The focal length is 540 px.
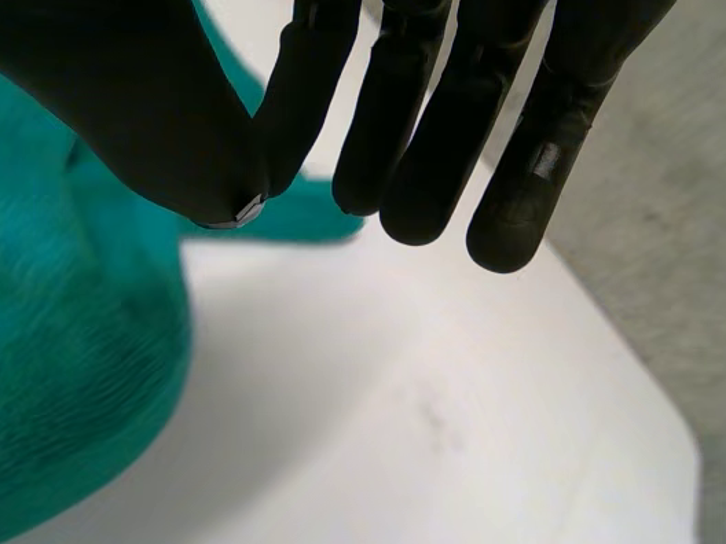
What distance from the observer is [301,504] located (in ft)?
0.820

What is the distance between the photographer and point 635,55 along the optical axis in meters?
0.568

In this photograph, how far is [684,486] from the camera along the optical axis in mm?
529

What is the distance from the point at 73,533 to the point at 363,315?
0.207 m

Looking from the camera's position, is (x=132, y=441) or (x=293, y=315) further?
(x=293, y=315)

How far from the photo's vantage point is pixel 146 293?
0.247m

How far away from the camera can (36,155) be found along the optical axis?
0.245m

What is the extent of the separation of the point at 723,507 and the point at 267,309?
62.7 cm

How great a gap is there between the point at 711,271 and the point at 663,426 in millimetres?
171

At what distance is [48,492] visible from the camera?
185 mm

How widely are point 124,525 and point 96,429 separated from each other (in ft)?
0.120

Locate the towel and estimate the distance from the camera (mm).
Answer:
(26,386), 194 mm

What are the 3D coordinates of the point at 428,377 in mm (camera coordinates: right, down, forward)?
(43, 69, 362)

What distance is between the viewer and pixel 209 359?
0.259 m

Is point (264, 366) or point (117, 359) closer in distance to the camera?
point (117, 359)

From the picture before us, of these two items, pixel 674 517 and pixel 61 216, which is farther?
pixel 674 517

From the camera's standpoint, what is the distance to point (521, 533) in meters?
0.337

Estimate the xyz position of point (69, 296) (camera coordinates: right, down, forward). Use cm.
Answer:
(-12.2, 1.0, 21.9)
